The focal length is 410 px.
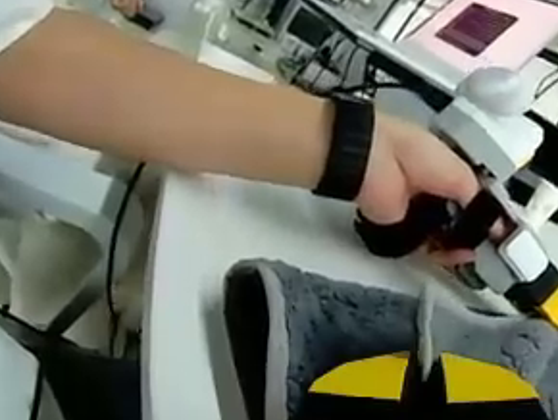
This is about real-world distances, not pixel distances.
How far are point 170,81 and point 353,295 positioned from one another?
0.479 ft

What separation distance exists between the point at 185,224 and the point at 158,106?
6.3 centimetres

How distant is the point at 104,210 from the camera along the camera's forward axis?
0.339 meters

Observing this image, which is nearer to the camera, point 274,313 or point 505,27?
point 274,313

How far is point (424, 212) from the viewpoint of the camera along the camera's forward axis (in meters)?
0.247

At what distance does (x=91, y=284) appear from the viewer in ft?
1.240

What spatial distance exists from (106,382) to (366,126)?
0.899 feet

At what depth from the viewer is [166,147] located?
22.0cm

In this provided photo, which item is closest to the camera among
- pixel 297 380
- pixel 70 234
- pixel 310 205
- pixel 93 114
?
pixel 297 380

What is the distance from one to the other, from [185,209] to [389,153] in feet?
0.390

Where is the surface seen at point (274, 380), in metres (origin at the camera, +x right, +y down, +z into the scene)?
(-0.005, 0.056, 0.127)

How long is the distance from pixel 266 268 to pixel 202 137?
92 mm

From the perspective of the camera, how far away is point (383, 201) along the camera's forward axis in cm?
23.2

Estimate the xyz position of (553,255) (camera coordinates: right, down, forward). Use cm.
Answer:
(45.1, 8.7, 56.8)

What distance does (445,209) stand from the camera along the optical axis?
0.247 meters

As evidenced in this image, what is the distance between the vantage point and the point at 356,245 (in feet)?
0.918

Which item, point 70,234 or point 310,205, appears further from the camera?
point 70,234

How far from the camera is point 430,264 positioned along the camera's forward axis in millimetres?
308

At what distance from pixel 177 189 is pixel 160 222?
3.5 centimetres

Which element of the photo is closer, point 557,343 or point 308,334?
point 308,334

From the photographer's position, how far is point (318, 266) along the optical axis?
0.234m

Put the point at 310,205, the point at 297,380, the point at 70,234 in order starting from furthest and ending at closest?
the point at 70,234 > the point at 310,205 > the point at 297,380

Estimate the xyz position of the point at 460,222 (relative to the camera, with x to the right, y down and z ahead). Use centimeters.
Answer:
(11.2, 0.9, 23.4)
